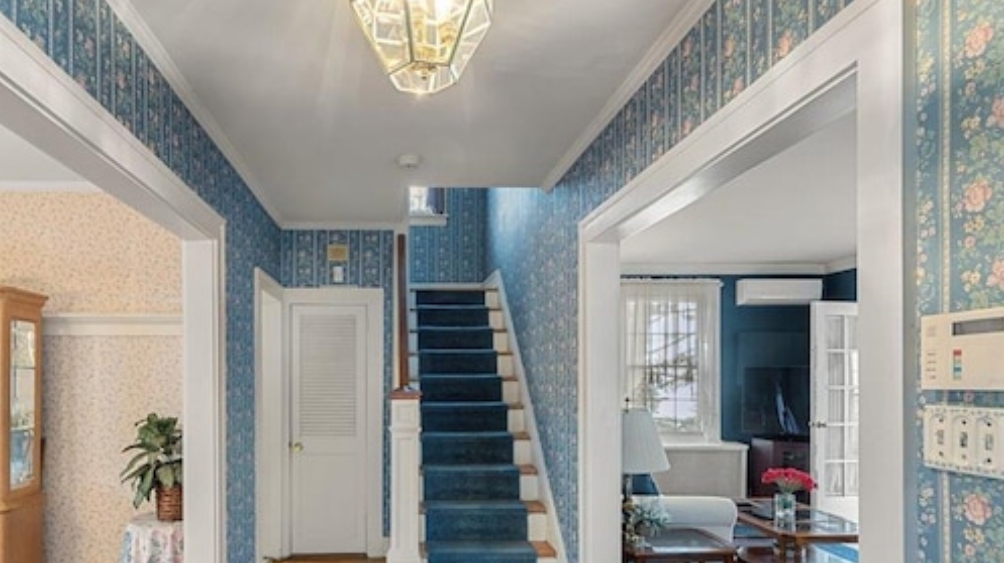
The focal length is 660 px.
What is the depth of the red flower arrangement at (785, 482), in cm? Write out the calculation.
Edge pixels: (760, 480), (815, 480)
True size ≈ 38.4 cm
Size in pixels = 815 − 760 = 55 px
Distance = focal length × true size ÷ size in pixels = 660 × 38.4 ÷ 55 = 460.8 cm
